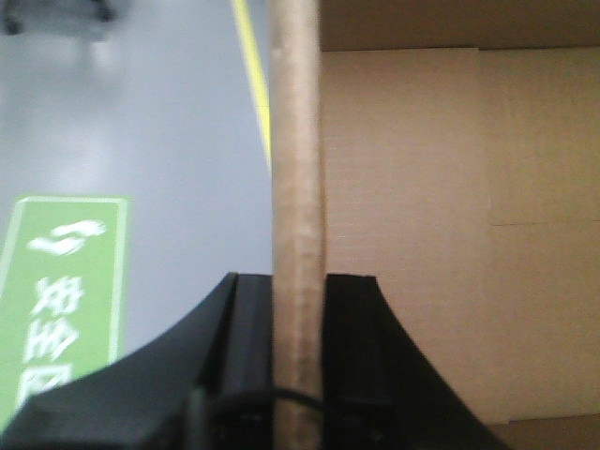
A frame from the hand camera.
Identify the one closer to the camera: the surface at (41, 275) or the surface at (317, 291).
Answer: The surface at (317, 291).
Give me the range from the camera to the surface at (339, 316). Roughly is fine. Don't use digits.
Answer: Ten centimetres.
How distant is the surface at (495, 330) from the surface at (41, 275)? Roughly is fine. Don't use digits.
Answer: One hundred six centimetres.
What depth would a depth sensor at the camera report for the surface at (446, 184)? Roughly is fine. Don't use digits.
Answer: Thirty-two centimetres.
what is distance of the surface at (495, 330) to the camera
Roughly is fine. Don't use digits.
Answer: Thirty-one centimetres.
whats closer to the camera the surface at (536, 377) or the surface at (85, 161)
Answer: The surface at (536, 377).
